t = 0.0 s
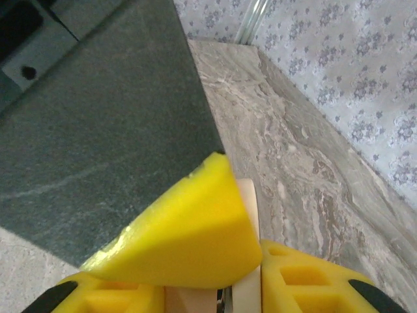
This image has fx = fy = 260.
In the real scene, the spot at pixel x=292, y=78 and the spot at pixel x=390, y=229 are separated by 413 mm, point to point.
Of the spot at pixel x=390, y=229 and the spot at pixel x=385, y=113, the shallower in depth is the spot at pixel x=390, y=229.
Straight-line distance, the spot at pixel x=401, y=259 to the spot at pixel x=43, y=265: 465 mm.
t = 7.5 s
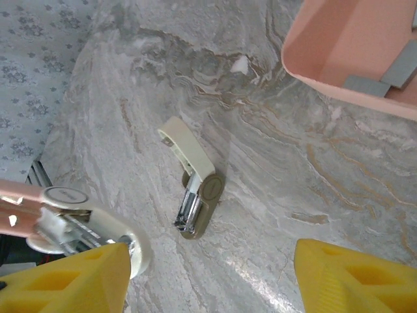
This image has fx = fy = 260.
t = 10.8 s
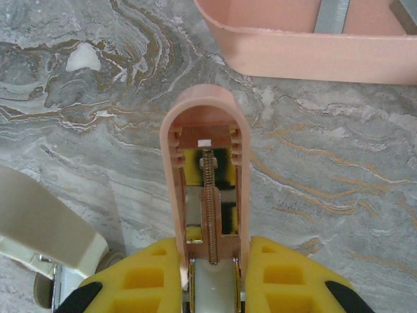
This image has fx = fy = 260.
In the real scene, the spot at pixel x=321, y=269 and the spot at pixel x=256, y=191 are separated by 50 mm, point to point.
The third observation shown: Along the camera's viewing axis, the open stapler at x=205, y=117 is 65 mm out.
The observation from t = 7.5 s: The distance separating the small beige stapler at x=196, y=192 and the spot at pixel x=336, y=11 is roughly 162 mm.
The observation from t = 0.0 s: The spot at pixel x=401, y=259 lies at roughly 377 mm from the camera.
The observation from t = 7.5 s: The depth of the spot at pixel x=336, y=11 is 165 mm.
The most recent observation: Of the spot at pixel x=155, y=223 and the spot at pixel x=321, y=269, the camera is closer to the spot at pixel x=321, y=269.
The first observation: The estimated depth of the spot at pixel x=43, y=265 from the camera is 226 mm.
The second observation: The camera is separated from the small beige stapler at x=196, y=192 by 210 mm.
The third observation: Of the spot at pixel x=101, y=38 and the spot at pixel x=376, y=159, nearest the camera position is the spot at pixel x=376, y=159.
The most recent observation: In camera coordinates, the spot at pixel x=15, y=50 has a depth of 152 mm.
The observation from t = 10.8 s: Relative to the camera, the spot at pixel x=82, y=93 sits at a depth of 139 mm.
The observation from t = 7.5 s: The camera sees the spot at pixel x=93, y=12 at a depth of 622 mm.
